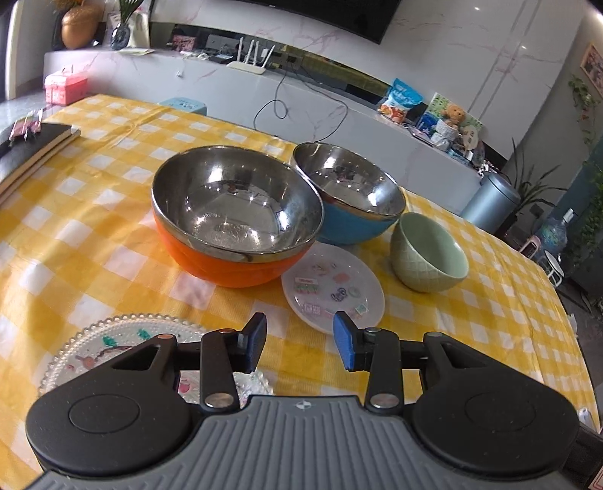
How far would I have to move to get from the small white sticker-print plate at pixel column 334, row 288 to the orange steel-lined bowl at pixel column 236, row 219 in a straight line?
approximately 102 mm

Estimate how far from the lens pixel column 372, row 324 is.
approximately 221 mm

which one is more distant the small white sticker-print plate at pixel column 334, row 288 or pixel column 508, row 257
pixel column 508, row 257

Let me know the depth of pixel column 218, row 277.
approximately 173 mm

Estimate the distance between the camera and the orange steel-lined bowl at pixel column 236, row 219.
approximately 212 mm

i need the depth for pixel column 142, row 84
approximately 1166 mm

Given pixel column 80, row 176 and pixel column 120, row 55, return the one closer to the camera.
pixel column 80, row 176

